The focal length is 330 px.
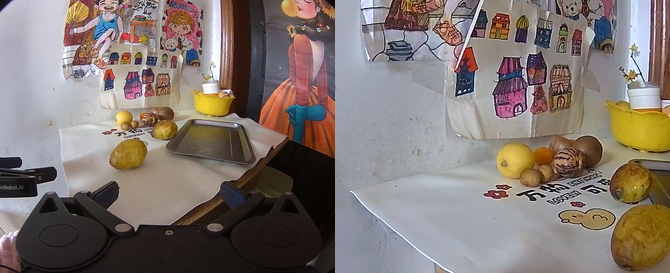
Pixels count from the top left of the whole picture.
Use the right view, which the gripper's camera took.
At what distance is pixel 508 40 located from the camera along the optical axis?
0.574 m

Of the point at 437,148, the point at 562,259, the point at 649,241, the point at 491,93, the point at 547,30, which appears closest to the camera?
the point at 649,241

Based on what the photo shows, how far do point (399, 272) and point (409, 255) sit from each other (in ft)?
0.114

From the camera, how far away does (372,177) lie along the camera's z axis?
1.469 ft

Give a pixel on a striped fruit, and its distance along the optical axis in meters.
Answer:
[569, 162], 0.492 meters

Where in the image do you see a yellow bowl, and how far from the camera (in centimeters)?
[646,126], 69.0 centimeters

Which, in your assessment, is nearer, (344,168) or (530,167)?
(344,168)

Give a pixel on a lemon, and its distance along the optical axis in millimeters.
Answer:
[515, 160], 472 millimeters

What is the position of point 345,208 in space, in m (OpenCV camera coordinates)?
(-0.226, 0.092, 0.421)

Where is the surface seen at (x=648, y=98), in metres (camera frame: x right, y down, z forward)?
(0.340, -0.103, 0.718)

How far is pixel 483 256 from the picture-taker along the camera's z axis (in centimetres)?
27.4

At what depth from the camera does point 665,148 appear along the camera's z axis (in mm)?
717

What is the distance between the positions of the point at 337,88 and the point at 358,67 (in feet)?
0.130

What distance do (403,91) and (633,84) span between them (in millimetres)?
546

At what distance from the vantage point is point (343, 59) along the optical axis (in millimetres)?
396

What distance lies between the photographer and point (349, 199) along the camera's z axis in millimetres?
425

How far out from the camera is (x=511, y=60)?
0.589 meters

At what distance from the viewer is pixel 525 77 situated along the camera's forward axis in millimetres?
618

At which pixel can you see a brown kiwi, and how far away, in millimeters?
(588, 149), 561 millimeters

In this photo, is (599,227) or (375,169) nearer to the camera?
(599,227)

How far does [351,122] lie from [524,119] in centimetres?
32.4
